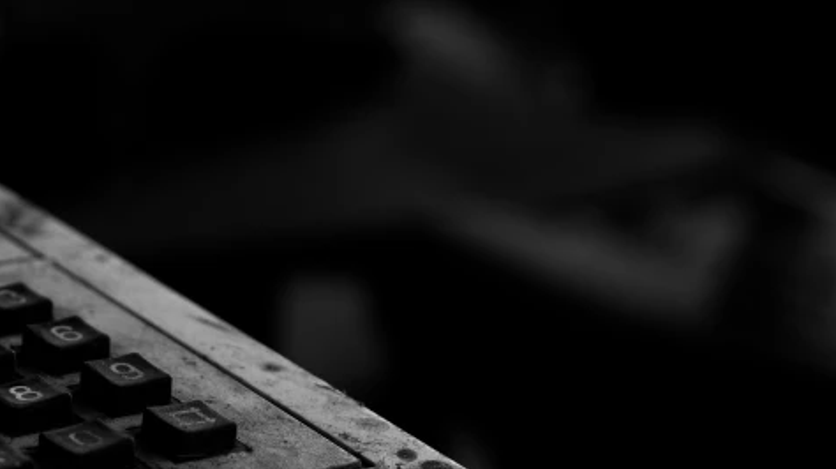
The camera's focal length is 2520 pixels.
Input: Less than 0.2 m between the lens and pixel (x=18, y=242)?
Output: No.
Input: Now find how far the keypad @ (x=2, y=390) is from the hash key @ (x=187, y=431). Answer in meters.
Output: 0.029
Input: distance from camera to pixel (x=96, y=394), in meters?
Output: 0.382
